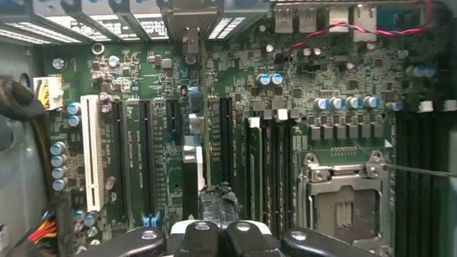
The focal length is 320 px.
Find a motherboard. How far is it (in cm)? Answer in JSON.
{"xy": [257, 118], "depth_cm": 23.4}
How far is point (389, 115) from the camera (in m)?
0.259
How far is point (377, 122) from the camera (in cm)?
25.8
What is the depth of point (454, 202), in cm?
26.2
